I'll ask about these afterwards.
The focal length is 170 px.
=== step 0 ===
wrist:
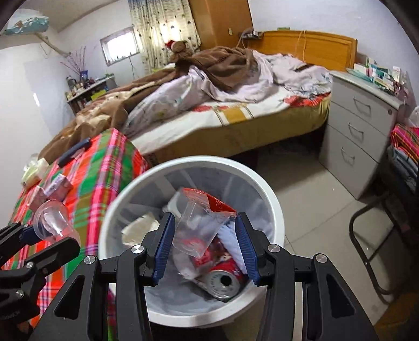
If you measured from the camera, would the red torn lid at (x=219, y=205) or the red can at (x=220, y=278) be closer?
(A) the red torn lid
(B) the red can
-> (A)
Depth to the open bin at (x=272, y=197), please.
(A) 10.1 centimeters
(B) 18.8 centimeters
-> (B)
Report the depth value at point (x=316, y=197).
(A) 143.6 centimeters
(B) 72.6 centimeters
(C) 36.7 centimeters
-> (B)
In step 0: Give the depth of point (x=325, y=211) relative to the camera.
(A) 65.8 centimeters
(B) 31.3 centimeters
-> (A)
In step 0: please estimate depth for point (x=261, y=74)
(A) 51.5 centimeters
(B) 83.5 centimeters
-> (B)
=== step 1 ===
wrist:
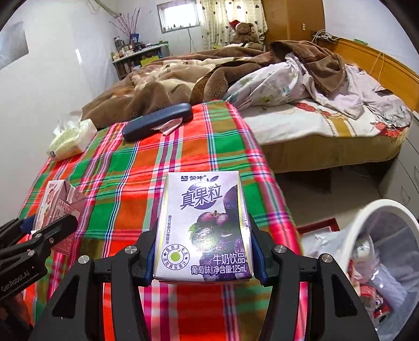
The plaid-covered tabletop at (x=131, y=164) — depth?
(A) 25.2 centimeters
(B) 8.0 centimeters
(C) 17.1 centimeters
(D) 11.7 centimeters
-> (A)
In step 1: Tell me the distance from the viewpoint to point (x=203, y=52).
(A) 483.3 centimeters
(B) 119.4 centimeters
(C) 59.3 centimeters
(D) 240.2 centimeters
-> (B)
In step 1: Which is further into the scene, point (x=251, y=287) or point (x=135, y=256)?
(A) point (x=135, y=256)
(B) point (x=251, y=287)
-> (B)
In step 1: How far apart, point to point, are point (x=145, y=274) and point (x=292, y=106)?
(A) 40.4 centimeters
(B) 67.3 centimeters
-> (B)
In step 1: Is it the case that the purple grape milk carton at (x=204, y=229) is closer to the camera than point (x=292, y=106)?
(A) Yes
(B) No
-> (A)
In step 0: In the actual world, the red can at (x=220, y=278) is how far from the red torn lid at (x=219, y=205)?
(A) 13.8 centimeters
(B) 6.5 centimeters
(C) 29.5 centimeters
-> (A)
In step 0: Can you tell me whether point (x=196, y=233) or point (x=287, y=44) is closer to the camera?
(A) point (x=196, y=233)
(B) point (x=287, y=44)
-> (A)
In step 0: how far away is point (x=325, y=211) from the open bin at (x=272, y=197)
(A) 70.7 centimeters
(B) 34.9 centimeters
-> (A)
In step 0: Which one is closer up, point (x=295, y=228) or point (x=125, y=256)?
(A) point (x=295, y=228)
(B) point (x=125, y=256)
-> (B)
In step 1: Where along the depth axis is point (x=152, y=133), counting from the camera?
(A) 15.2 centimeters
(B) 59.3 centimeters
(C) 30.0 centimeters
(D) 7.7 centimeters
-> (C)
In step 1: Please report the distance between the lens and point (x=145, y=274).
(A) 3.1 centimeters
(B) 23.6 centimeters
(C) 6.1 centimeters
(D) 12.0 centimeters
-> (C)
